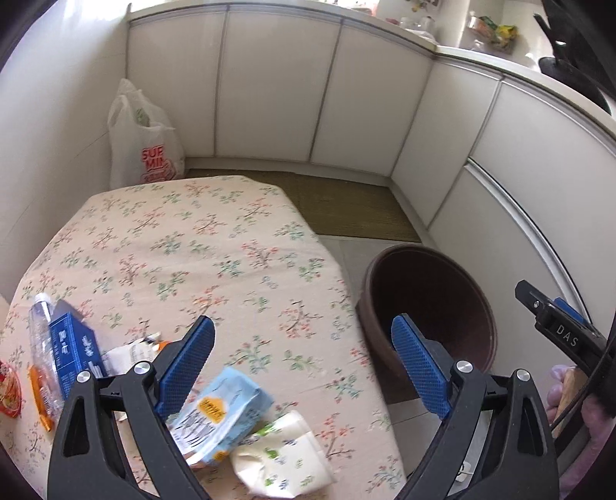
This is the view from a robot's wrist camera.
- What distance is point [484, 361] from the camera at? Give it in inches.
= 10.4
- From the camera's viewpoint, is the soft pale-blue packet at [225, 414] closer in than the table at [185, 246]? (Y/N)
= Y.
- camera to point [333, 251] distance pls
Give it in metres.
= 0.769
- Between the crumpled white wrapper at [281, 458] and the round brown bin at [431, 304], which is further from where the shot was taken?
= round brown bin
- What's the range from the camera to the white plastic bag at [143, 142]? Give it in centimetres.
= 60.9
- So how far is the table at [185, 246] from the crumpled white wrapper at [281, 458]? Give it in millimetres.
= 314
